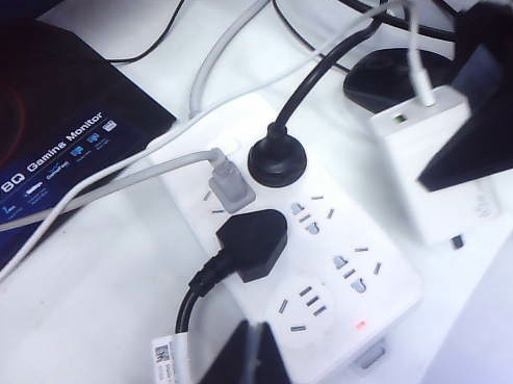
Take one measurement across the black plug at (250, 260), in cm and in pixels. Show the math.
Real span ≈ 3.0 cm
Opposite edges: (221, 244), (269, 270)
Span in the image = √((269 − 221)² + (270 − 244)²) = 55 px
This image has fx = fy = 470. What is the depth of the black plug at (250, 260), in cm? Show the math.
Distance = focal length × real span ÷ span in the image = 470 × 3.0 ÷ 55 = 25.6 cm
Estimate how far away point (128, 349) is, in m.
0.272
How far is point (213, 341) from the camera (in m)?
0.272
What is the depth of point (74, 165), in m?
0.339
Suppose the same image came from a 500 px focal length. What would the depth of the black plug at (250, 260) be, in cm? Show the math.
Distance = focal length × real span ÷ span in the image = 500 × 3.0 ÷ 55 = 27.3 cm
